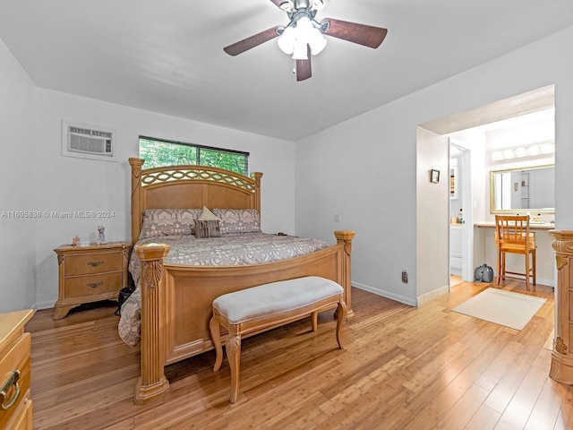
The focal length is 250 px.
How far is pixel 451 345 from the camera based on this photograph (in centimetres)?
206

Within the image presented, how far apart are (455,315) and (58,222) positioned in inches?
178

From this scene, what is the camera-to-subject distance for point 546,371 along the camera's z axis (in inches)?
68.0

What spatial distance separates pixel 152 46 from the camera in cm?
209

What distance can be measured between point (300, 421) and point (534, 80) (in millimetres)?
3045

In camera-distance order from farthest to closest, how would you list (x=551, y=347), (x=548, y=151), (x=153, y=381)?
(x=548, y=151)
(x=551, y=347)
(x=153, y=381)

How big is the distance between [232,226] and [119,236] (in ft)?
4.71

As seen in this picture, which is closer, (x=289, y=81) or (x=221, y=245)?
(x=221, y=245)

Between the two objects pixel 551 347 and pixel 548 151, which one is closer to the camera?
pixel 551 347

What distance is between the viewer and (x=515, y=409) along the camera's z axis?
1.40 m

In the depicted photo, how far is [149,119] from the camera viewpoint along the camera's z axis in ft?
11.2

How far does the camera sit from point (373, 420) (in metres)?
1.33

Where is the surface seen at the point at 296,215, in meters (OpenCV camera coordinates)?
(0.20, 0.01, 4.84)

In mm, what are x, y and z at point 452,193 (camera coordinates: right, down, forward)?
(3217, -408, 4832)

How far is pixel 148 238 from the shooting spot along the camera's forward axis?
2.84 meters

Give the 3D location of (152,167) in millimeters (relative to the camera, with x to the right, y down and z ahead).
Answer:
(-1886, -675, 3516)

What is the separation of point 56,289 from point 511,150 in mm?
6705

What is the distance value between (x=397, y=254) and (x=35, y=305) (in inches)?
164

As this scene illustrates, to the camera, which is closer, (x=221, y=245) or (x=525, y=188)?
(x=221, y=245)

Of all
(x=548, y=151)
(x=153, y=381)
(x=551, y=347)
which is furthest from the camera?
(x=548, y=151)

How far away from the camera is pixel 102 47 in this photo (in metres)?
2.10

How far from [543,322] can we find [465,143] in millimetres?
2606

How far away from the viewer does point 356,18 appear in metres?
1.81
